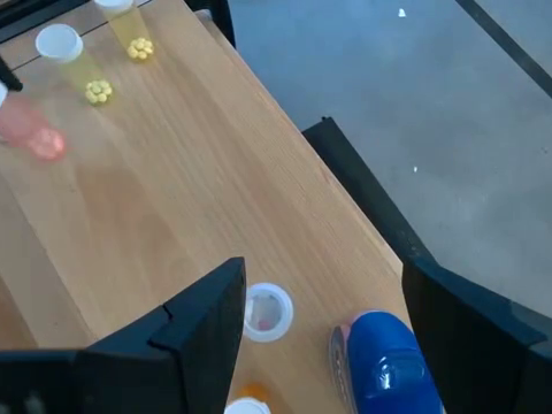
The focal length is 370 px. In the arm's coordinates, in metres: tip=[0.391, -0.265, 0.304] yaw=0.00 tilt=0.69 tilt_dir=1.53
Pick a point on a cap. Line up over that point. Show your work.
Cap: at (59, 41)
Going straight down, the gripper lands at: (301, 307)
Offset right in the picture ≈ -0.160 m
Offset up in the picture ≈ 0.159 m
Picture right, in the arm's axes = (cos(yaw), sin(yaw)) = (cos(0.00), sin(0.00)) = (1.000, 0.000)
Picture up, in the arm's axes = (-sin(yaw), cos(yaw)) = (0.000, 1.000)
Move = offset right * picture right + offset up * picture up = -0.160 * (1.000, 0.000) + 0.159 * (0.000, 1.000) = (-0.160, 0.159) m
New position = tip + move = (0.391, -0.265) + (-0.160, 0.159) = (0.231, -0.106) m
Length of the move = sqrt((-0.160)^2 + 0.159^2) = 0.226 m
Lined up already (within 0.02 m)? 0.226 >= 0.02, so no
